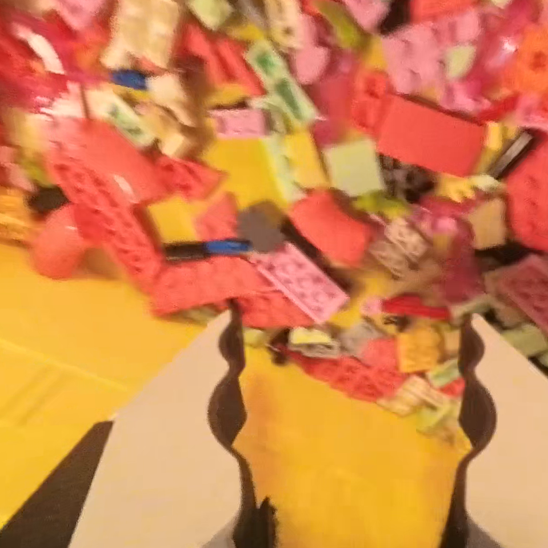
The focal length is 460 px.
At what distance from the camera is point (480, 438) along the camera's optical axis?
0.295 feet

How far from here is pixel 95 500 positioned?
0.07 metres

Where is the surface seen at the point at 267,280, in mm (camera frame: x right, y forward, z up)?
(-1, 183, -5)

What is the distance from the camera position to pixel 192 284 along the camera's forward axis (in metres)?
0.19

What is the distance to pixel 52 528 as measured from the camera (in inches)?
2.79

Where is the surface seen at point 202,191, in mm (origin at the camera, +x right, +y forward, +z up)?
(-22, 176, 25)

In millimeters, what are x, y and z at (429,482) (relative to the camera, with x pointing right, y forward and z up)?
(67, 177, -90)

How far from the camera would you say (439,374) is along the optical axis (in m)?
0.18

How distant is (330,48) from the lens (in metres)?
0.15

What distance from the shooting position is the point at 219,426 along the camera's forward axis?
9.3cm

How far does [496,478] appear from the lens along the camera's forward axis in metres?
0.07

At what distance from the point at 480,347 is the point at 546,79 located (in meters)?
0.08

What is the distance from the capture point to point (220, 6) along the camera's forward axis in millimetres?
146
